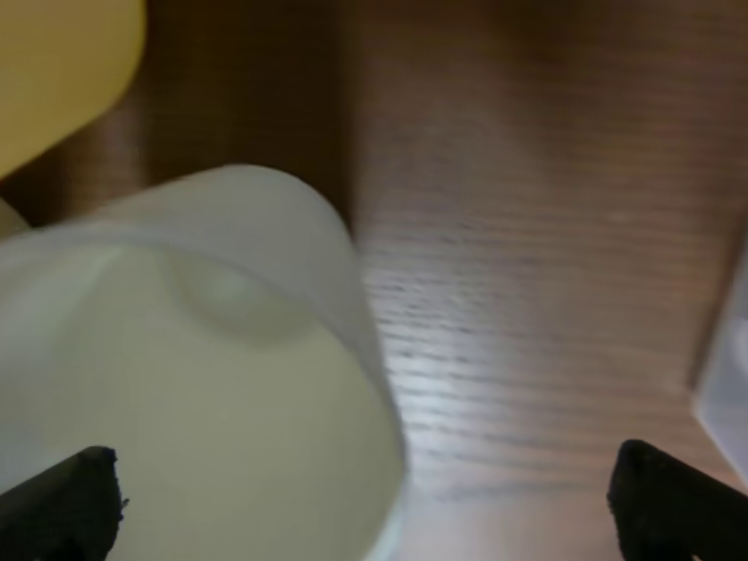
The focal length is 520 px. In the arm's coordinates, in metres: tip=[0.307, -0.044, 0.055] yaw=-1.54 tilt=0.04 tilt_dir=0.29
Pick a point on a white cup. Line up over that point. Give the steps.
White cup: pixel (225, 345)
Going straight down, the gripper lands at: (354, 309)
Error right in the image ≈ -0.038 m
Error up in the image ≈ -0.009 m
Image right, in the arm's axes = (cos(yaw), sin(yaw)) = (cos(-1.54), sin(-1.54)) = (0.031, -1.000)
Image up, in the arm's axes = (-sin(yaw), cos(yaw)) = (1.000, 0.031)
Move = error right × image right + error up × image up = -0.038 × (0.031, -1.000) + (-0.009) × (1.000, 0.031) = (-0.010, 0.038) m
New position = tip + move = (0.307, -0.044) + (-0.010, 0.038) = (0.297, -0.006) m
Distance to move = √((-0.010)² + 0.038²) = 0.039 m
Lined up before the move (within 0.02 m)? 0.039 ≥ 0.02, so no
